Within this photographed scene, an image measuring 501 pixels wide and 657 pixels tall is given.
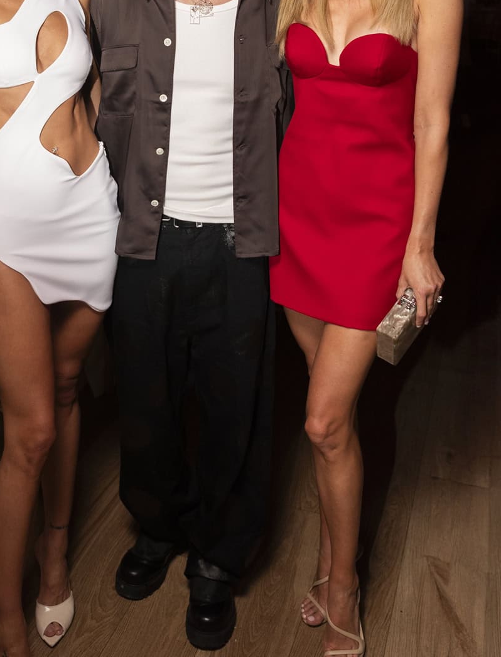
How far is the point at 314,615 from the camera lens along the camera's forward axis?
2.19m

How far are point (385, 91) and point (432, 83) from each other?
3.9 inches

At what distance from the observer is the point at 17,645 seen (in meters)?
1.85

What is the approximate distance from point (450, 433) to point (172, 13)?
6.43ft

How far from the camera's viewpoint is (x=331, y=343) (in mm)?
1902

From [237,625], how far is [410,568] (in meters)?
0.55

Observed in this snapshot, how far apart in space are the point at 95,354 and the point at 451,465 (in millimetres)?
1364

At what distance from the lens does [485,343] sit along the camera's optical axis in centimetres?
381

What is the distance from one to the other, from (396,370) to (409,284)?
1768 mm

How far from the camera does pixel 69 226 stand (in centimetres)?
175

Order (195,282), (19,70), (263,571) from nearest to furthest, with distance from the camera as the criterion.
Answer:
(19,70) → (195,282) → (263,571)

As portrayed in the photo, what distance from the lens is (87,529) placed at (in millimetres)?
2479

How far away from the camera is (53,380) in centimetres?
182

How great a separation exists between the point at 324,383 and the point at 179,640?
2.59 feet

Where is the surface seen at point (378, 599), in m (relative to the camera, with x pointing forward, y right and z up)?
(2.29, 0.35, -0.74)

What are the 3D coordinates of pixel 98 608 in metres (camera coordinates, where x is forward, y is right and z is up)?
(2.19, -0.41, -0.74)

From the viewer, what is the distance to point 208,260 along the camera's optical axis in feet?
6.28

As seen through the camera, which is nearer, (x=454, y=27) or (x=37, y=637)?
(x=454, y=27)

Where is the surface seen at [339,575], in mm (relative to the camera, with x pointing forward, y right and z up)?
(2043, 217, -603)

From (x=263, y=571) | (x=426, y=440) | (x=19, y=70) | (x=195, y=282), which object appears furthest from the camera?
(x=426, y=440)

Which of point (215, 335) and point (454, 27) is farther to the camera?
point (215, 335)

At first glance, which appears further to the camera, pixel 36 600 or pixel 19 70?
pixel 36 600

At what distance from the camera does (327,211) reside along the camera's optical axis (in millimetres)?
1836
